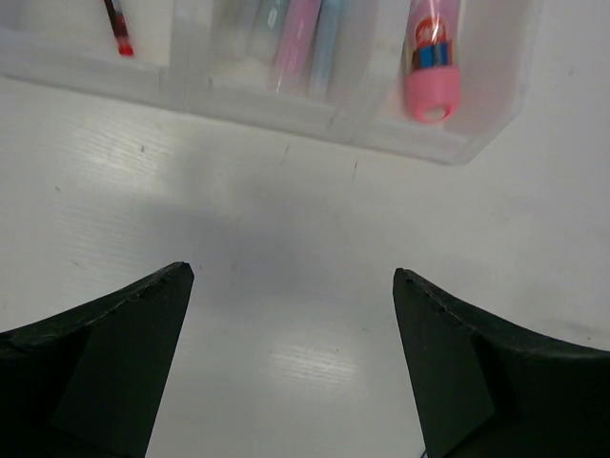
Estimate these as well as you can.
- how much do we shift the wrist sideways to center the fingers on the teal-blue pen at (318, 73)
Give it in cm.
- Just about 1.5 cm right.
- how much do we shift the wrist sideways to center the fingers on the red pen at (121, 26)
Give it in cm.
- Just about 12.3 cm left.
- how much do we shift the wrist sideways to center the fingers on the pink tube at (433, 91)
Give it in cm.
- Just about 10.8 cm right.
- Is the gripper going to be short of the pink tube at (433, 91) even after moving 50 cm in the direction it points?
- no
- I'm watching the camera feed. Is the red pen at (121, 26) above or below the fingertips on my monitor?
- In the picture, the red pen at (121, 26) is above the fingertips.
